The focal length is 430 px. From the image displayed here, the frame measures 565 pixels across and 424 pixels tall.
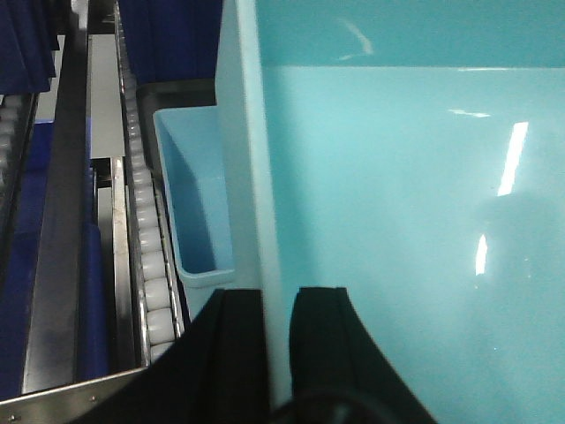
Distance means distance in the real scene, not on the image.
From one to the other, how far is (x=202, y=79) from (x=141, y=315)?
407 millimetres

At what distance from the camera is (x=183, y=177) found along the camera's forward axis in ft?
1.827

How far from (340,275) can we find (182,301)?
280mm

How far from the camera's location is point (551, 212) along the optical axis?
0.232 m

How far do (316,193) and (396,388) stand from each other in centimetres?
13.6

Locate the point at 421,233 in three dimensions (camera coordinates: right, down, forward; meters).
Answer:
(0.073, 0.020, 0.212)

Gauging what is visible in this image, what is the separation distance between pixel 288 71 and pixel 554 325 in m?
0.183

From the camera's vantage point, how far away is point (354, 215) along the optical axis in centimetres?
20.7

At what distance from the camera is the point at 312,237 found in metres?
0.199

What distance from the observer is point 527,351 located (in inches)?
8.19

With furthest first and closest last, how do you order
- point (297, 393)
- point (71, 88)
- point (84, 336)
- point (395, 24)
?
point (71, 88) > point (84, 336) > point (395, 24) > point (297, 393)

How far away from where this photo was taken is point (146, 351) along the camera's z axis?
1.401 feet

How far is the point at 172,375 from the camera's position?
77 millimetres

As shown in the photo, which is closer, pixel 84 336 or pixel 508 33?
pixel 508 33

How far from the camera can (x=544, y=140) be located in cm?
24.1

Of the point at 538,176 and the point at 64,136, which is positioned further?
the point at 64,136

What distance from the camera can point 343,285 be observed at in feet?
0.639

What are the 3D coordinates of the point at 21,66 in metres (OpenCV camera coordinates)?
(-0.381, -0.193, 0.670)

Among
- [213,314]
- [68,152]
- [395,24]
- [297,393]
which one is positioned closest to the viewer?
[297,393]

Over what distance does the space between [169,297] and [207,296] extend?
10.2 centimetres

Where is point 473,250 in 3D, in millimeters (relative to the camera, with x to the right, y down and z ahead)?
(100, 28, 217)

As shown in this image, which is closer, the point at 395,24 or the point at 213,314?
the point at 213,314
